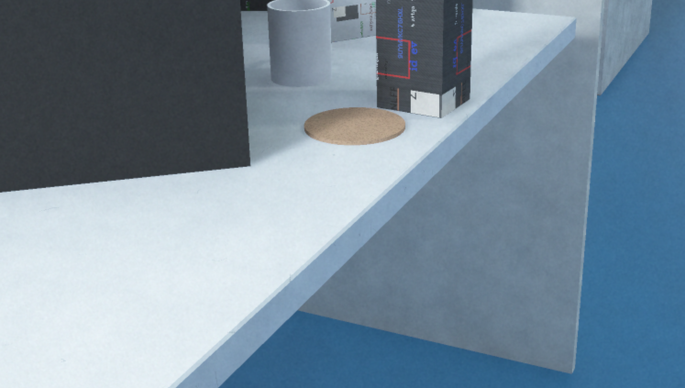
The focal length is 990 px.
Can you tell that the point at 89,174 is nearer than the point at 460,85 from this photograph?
Yes

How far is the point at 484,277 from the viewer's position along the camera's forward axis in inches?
65.55

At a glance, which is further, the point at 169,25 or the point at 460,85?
the point at 460,85

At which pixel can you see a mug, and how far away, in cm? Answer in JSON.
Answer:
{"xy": [300, 41], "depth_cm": 104.9}

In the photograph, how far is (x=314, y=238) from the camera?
2.391 feet

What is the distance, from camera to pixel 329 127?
3.067 ft

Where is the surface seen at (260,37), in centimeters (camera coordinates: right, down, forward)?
(-10.4, -20.0, 126.7)

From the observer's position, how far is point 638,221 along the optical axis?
86.34 inches

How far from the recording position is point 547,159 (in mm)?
1536

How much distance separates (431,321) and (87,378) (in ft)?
4.008

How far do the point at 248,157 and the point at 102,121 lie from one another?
0.126 metres

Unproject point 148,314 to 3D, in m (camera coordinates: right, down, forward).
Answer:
(-0.124, 0.077, 0.633)

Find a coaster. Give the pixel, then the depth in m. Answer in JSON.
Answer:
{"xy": [354, 126], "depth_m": 0.938}

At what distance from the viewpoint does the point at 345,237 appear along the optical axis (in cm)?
74.5

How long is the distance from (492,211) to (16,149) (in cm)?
95.3

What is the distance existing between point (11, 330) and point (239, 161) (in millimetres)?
289

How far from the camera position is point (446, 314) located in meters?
1.727

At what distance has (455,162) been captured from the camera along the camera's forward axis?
160.9 cm
